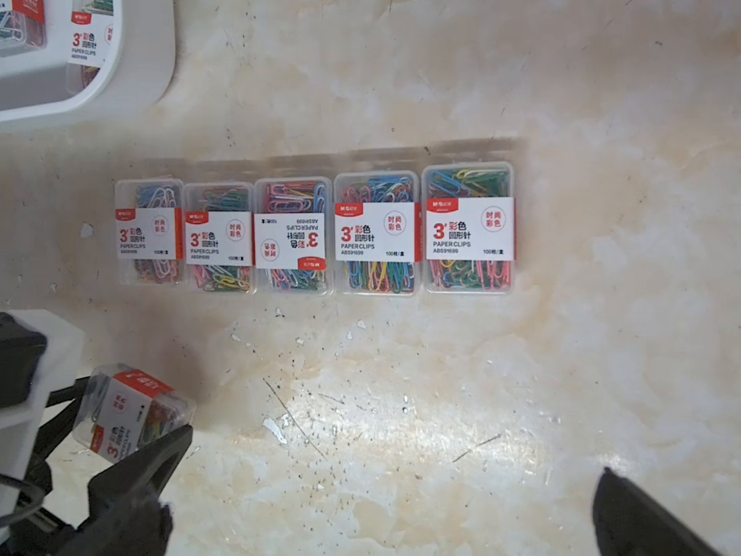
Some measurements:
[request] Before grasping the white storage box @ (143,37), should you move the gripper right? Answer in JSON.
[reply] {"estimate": false}
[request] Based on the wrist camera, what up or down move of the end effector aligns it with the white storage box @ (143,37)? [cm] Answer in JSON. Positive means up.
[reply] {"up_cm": 7.8}
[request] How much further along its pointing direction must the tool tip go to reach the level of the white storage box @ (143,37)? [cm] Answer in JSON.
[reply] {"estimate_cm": 23.8}
